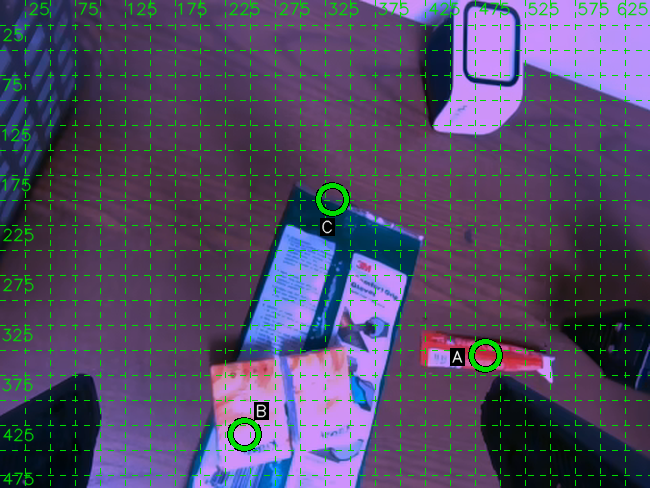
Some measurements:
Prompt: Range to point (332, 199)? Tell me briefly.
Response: 17.5 inches.

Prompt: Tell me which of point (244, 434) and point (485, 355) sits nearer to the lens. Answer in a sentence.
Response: Point (244, 434) is nearer the lens.

